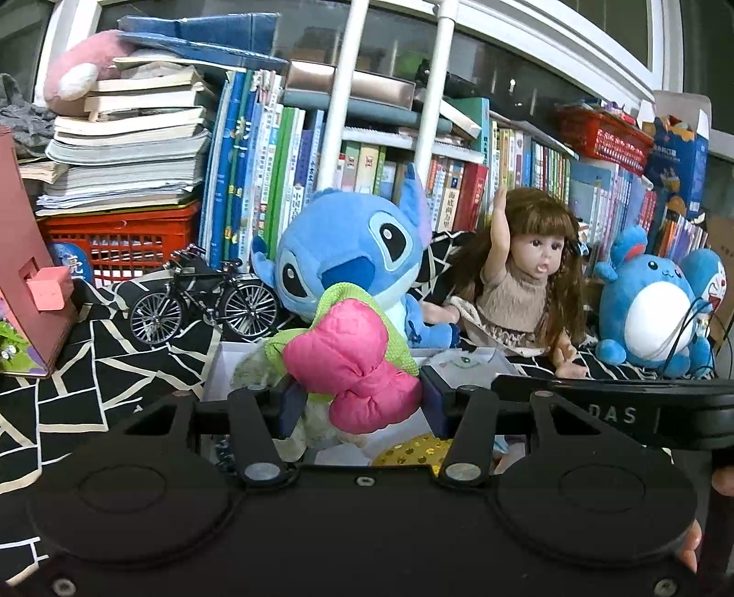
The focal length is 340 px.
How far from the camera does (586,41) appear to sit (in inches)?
19.25

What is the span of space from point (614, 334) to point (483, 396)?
1.683 feet

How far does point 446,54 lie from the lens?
345 mm

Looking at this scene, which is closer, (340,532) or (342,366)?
(340,532)

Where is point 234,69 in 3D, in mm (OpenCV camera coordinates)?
(-153, -260, 321)

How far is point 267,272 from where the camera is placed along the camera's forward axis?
362 millimetres

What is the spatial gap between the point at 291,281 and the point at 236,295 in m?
0.09

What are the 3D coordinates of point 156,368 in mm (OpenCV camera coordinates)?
(-208, 78, 292)

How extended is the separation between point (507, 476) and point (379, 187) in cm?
41.7

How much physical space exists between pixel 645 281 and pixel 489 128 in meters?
0.35

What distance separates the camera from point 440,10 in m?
0.32

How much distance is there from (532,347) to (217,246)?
16.72 inches

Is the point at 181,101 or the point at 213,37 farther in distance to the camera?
the point at 213,37

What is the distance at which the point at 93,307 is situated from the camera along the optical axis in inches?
12.40

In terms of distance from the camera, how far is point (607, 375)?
410mm

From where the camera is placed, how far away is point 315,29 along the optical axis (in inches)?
20.64

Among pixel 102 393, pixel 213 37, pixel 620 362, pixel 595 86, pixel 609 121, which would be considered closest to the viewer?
pixel 102 393

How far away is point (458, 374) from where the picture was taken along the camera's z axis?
31.7 centimetres

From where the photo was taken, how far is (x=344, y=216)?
30.0cm

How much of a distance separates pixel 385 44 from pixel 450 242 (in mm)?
450

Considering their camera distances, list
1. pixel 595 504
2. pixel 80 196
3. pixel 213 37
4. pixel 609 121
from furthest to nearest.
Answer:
pixel 609 121
pixel 213 37
pixel 80 196
pixel 595 504

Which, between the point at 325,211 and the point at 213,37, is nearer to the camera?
the point at 325,211

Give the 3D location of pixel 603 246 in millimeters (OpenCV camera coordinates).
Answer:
(457, -84, 538)
